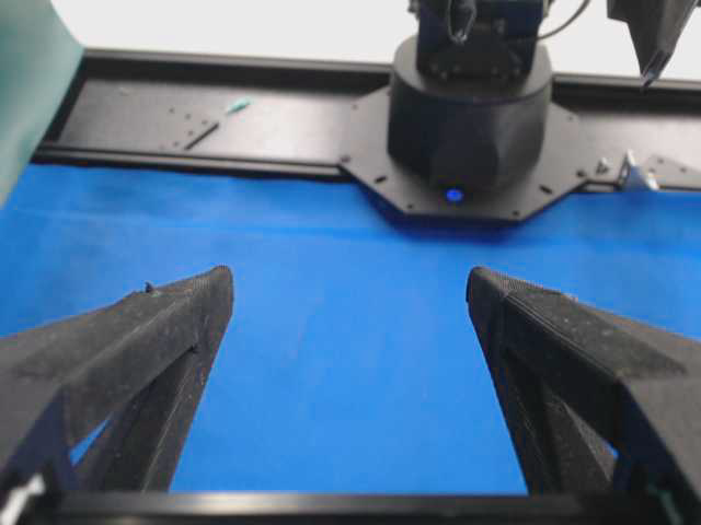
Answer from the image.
Q: Checking: how far is the black rail seen at <163, 121> from my camera right now?
(A) 12.0 inches
(B) 55.5 inches
(C) 25.8 inches
(D) 119.5 inches
A: (C)
Q: Between the point at <641, 306> and the black rail seen at <163, 121>, what's the distance?
(A) 37.1 inches
(B) 8.2 inches
(C) 17.4 inches
A: (C)
Q: what depth is the point at <641, 306> at
(A) 86.9 inches
(B) 19.0 inches
(C) 40.6 inches
(D) 186.1 inches
A: (B)
Q: Am I right that the point at <245, 423> is closer to the camera than the point at <195, 162>, or not?
(A) No
(B) Yes
A: (B)
